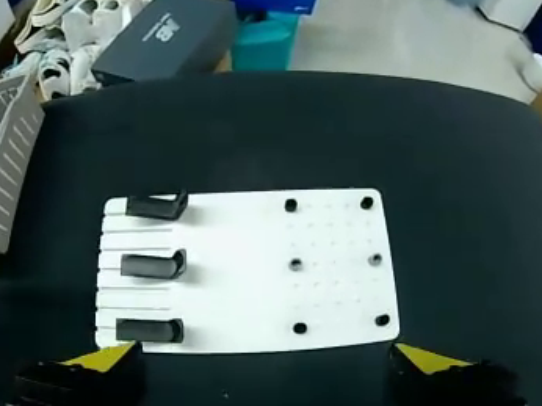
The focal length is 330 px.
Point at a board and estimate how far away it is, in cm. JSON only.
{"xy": [245, 273], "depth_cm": 31.1}
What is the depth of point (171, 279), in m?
0.30
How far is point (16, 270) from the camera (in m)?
0.31
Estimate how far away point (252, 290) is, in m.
0.31
